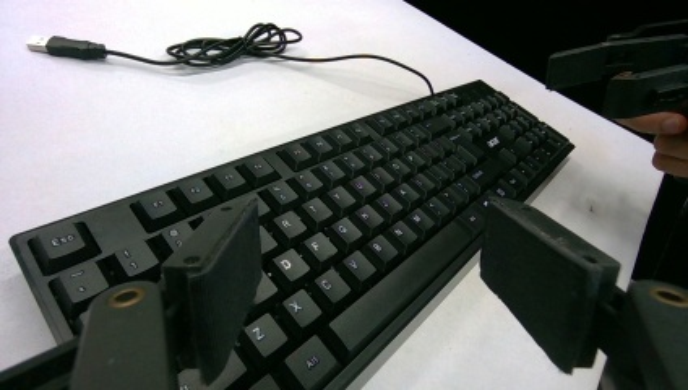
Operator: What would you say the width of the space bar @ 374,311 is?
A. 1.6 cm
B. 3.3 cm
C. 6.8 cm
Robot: A
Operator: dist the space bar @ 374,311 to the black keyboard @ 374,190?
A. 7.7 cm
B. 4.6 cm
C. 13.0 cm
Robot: A
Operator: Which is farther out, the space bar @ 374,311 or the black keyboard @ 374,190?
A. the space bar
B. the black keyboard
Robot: B
